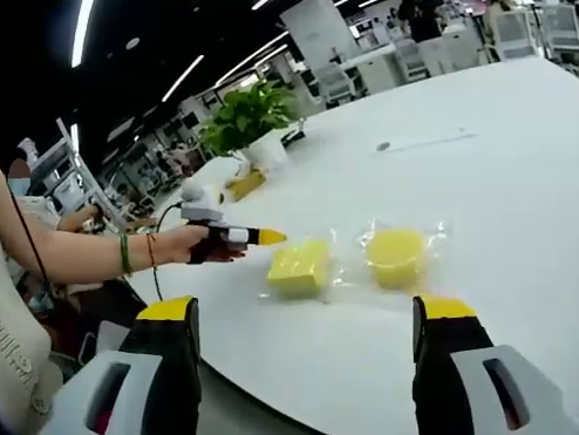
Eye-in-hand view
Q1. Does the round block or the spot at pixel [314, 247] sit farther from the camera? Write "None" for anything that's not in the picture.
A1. the spot at pixel [314, 247]

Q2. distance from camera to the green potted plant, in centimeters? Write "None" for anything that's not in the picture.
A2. 77.4 centimetres

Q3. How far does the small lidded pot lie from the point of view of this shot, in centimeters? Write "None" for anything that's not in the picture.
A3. None

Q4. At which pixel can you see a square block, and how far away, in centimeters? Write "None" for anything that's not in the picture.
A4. [298, 267], 36.4 centimetres

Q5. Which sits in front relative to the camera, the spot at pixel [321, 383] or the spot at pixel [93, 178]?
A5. the spot at pixel [321, 383]

